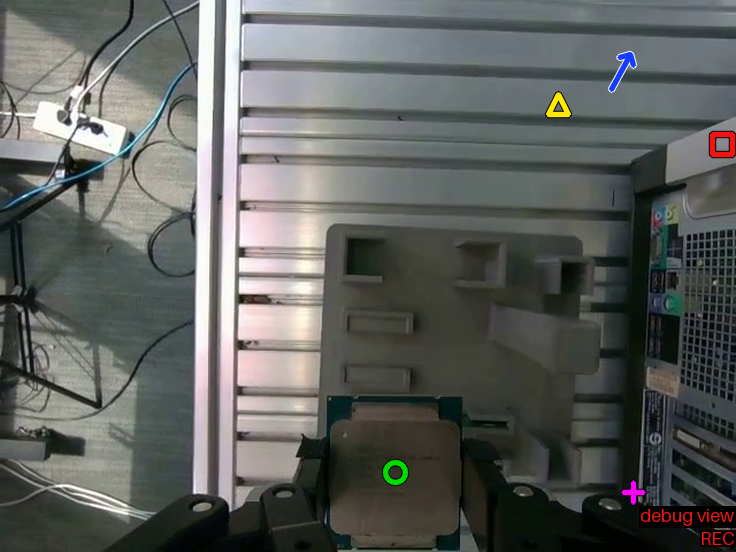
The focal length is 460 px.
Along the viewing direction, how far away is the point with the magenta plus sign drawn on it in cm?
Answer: ~38.1 cm
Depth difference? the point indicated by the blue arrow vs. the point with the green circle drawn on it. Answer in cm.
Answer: ~24.0 cm
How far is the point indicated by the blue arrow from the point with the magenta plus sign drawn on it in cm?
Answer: ~37.4 cm
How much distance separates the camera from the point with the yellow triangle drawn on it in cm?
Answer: ~38.8 cm
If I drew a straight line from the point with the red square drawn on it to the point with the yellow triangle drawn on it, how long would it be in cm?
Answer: ~13.9 cm
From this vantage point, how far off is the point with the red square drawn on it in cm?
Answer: ~28.0 cm
